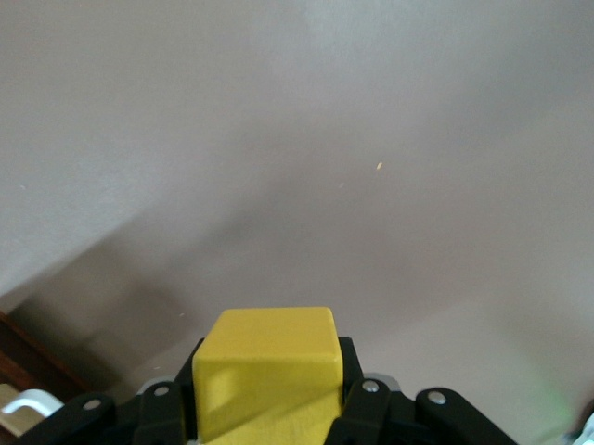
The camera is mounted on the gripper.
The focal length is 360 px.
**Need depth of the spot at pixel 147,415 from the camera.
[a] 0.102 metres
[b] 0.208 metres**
a

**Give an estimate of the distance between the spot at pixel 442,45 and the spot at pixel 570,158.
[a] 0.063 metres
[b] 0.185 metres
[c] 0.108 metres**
b

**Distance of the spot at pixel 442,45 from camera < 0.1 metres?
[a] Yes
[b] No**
b

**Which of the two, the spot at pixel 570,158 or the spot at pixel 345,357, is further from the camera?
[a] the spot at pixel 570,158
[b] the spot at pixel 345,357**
a

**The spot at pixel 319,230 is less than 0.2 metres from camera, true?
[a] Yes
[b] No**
b

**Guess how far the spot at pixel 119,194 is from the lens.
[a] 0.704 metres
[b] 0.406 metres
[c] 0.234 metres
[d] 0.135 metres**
b

